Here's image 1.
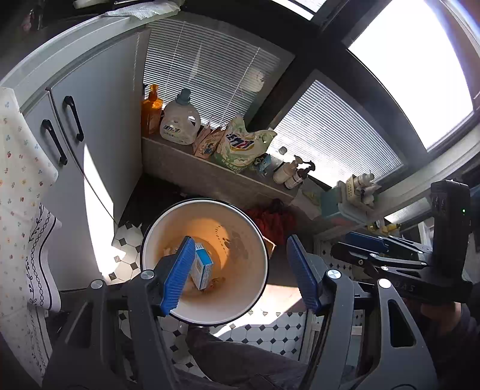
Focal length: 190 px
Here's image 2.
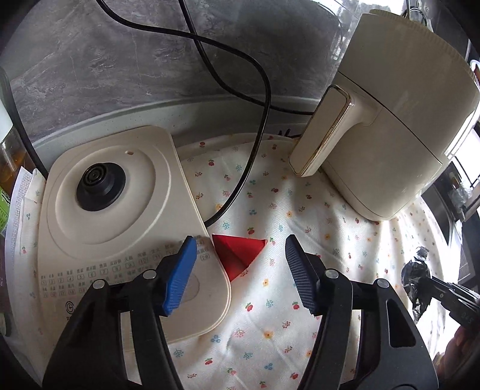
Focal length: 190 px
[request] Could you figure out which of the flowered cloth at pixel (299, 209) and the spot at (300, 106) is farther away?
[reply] The spot at (300, 106).
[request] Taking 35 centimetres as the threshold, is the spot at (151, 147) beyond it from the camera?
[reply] No.
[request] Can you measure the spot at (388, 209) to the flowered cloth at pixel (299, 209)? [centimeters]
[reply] 12.3 centimetres.
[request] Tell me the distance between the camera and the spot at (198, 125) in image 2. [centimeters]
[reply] 24.1 centimetres.
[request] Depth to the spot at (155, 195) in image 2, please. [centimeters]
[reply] 14.7 centimetres.
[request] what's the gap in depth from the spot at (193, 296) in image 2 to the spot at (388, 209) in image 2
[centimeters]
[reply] 7.2 centimetres.
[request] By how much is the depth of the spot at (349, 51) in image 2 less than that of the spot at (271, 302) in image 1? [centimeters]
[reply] 85.5 centimetres.
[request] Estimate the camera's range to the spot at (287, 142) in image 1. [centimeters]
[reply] 78.4 centimetres.
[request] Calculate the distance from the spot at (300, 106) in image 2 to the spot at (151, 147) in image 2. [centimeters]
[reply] 26.5 centimetres.
